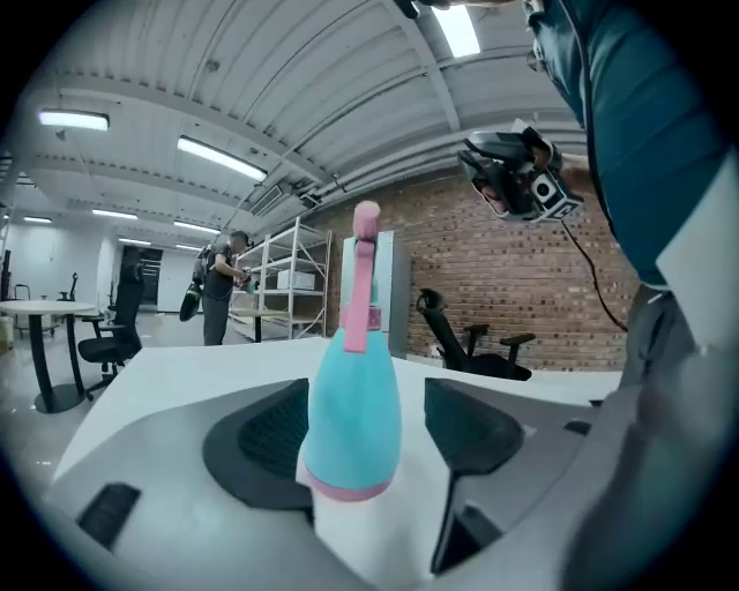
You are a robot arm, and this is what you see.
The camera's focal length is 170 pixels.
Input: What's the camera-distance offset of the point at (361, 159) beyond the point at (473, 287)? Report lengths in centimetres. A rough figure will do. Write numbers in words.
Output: Fifty-five centimetres
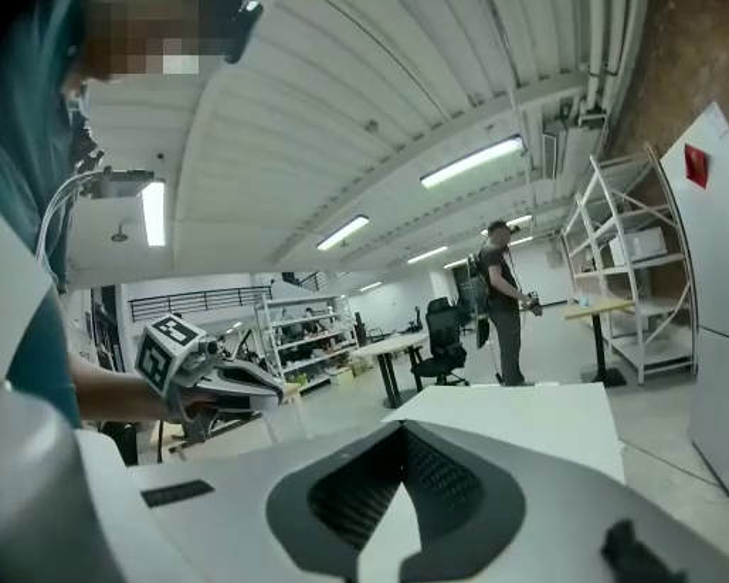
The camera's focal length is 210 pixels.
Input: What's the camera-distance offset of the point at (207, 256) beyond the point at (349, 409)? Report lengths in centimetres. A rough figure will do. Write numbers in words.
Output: Ninety-two centimetres
